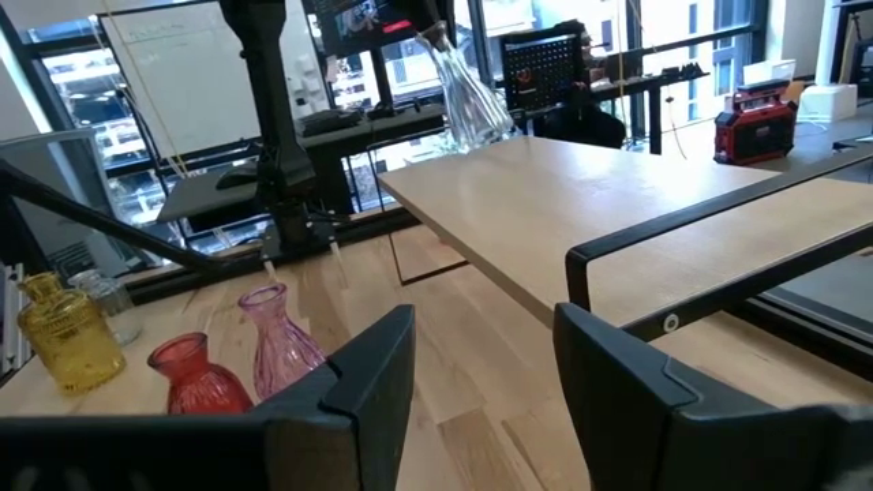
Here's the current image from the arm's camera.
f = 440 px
- real length of the yellow vase seen at (62, 322), in cm?
- 13.1 centimetres
- Which is farther from the spot the photo was taken from, the red vase seen at (208, 390) or the yellow vase seen at (62, 322)?
- the yellow vase
- how far is it the red vase seen at (208, 390) to the yellow vase seen at (62, 322)
(in cm)
- 28.6 centimetres
